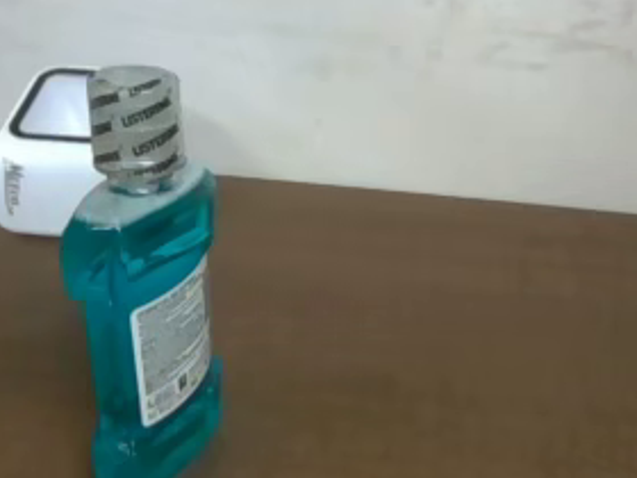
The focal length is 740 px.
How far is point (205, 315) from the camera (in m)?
0.319
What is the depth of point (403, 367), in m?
0.415
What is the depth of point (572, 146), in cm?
60.1
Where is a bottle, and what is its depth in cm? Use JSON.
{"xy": [142, 226], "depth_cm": 26.3}
